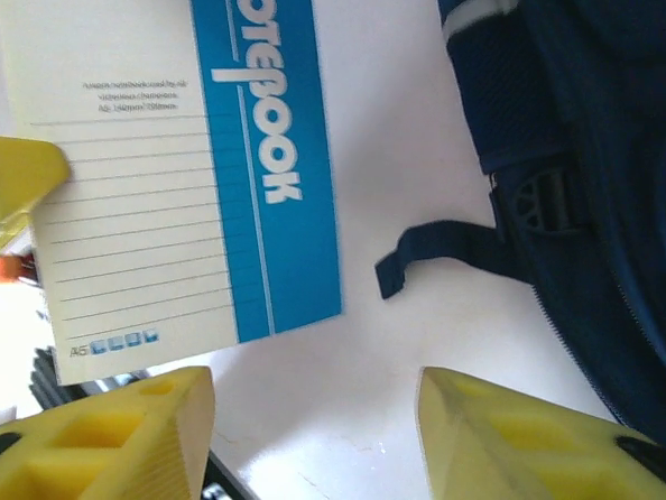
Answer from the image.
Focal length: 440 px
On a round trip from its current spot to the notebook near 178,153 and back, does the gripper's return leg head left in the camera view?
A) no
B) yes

A

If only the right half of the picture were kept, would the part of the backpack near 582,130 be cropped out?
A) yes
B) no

B

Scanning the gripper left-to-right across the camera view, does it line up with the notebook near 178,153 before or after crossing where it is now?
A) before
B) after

A

